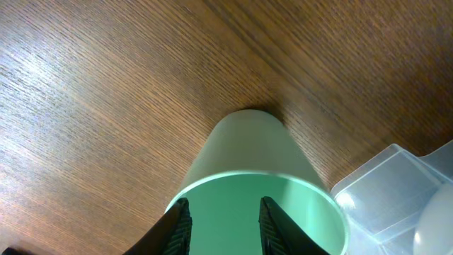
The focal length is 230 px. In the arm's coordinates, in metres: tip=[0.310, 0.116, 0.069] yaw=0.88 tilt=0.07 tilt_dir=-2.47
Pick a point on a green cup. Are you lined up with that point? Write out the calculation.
Green cup: at (250, 166)
Spot straight below the gripper: (233, 127)
Gap right in the picture ≈ 0.010 m
Gap up in the picture ≈ 0.022 m, after correcting for the viewing angle (in raw pixels, the point is below the landing spot)
Picture right, in the arm's axes = (cos(yaw), sin(yaw)) = (cos(0.88), sin(0.88)) = (0.637, 0.771)
Picture up, in the arm's axes = (-sin(yaw), cos(yaw)) = (-0.771, 0.637)
Move = gap right * picture right + gap up * picture up = 0.010 * (0.637, 0.771) + 0.022 * (-0.771, 0.637) = (-0.011, 0.022) m
Target = tip + move = (0.310, 0.116) + (-0.011, 0.022) = (0.299, 0.138) m
Distance to move = sqrt((-0.011)^2 + 0.022^2) = 0.025 m
Lined up (within 0.02 m)? 0.025 >= 0.02, so no
